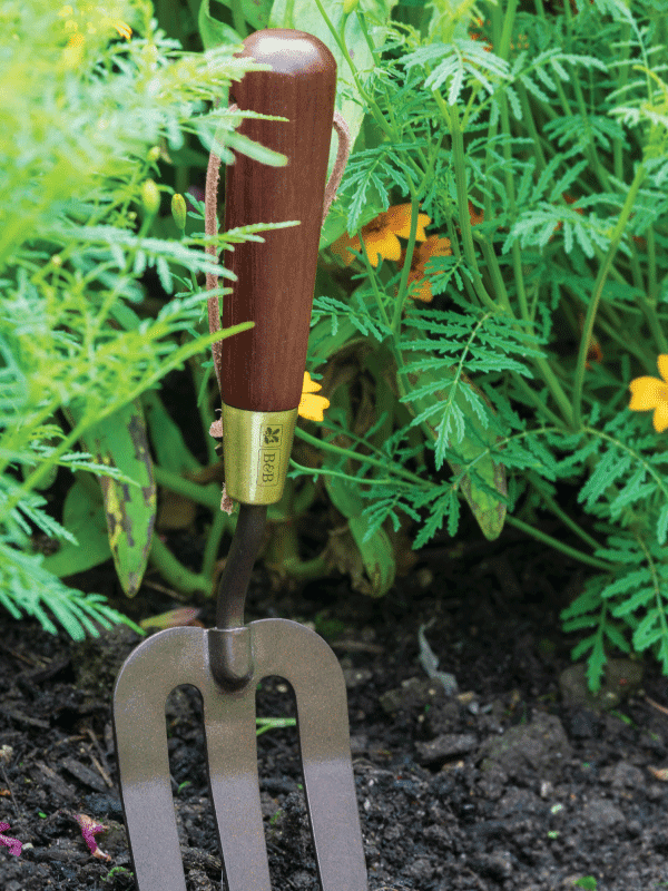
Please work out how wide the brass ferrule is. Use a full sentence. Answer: To grasp the brass ferrule, the gripper must open about 2.1 centimeters.
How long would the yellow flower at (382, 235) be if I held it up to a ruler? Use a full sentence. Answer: Based on the photo, the length of the yellow flower at (382, 235) is estimated at 3.5 centimeters.
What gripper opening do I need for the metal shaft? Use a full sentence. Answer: The real width of the metal shaft is roughly 0.9 centimeters.
